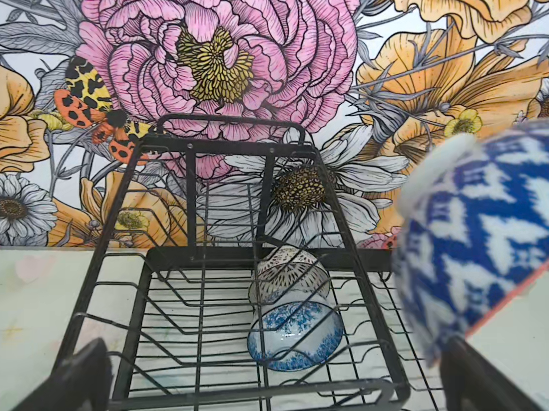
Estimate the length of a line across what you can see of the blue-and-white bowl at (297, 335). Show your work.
Real size ≈ 10.1 cm
Edges: (262, 313), (331, 354)
Apparent size = √((331 − 262)² + (354 − 313)²) = 80 px
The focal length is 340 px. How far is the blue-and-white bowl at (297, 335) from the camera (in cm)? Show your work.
Depth = focal length × real size ÷ apparent size = 340 × 10.1 ÷ 80 = 42.9 cm
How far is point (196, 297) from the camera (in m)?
0.499
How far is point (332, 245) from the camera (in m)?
0.637
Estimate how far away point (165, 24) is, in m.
0.391
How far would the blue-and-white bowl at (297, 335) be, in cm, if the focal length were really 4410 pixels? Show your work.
Depth = focal length × real size ÷ apparent size = 4410 × 10.1 ÷ 80 = 556.8 cm
